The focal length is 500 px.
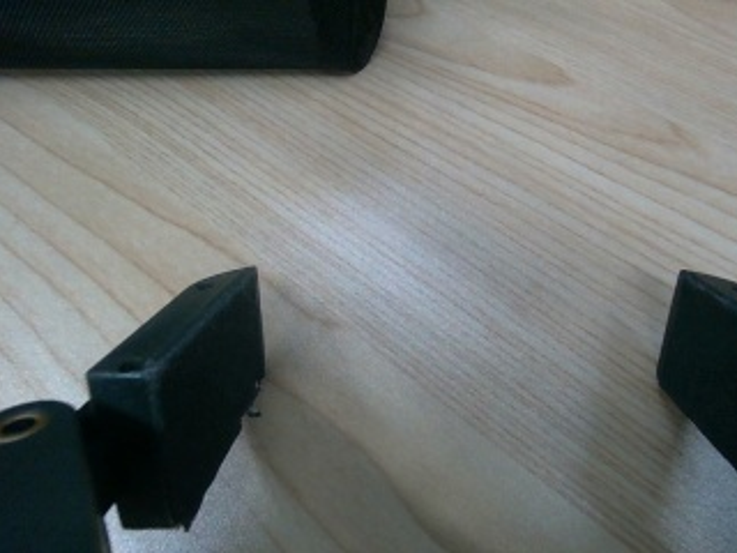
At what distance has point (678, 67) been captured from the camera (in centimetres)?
13.4

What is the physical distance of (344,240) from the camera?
0.117 metres

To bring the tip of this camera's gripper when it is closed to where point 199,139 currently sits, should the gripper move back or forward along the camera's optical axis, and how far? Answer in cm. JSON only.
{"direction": "forward", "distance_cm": 2.4}

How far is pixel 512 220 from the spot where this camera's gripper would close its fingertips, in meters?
0.025

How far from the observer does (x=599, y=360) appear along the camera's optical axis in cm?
9.8

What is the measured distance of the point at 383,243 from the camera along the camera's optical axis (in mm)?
115

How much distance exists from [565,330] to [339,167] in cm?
6.7

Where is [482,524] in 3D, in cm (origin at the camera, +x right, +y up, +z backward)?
(2.0, -4.4, -8.6)

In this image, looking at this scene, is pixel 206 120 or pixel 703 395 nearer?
pixel 703 395

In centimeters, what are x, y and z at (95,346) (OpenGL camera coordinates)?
(-5.7, -1.5, -10.9)

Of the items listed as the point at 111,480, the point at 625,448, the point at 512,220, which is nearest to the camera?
the point at 111,480

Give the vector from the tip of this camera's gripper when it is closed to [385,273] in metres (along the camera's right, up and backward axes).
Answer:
(-0.015, 0.007, 0.000)

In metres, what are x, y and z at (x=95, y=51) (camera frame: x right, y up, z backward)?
(-0.074, 0.062, -0.143)

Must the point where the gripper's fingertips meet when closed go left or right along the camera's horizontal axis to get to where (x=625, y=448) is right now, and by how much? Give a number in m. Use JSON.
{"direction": "right", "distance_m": 0.030}

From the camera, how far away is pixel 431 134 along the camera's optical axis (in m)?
0.130

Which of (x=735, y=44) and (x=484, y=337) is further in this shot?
(x=735, y=44)

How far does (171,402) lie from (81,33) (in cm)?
12.3

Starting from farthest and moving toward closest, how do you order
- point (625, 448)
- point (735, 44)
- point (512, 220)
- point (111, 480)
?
point (735, 44) > point (512, 220) > point (625, 448) > point (111, 480)

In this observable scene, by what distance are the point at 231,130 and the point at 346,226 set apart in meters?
0.045

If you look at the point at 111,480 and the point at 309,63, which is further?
the point at 309,63

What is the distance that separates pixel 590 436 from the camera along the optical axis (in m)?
0.091

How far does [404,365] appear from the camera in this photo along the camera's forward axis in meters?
0.101

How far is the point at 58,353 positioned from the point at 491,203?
10.0 centimetres

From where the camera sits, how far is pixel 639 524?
0.084m

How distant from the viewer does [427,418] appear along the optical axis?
0.096m

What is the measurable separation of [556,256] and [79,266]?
4.25 inches

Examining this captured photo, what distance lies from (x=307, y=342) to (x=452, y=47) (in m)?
0.097
